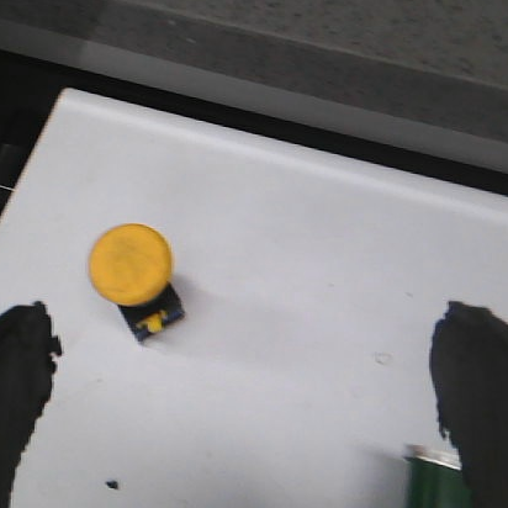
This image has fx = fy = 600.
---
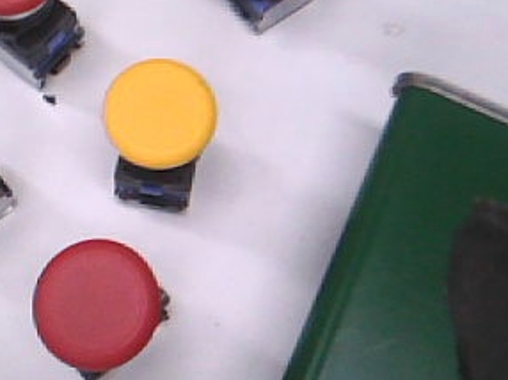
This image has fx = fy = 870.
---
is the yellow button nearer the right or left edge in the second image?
Left.
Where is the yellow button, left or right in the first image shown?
Left.
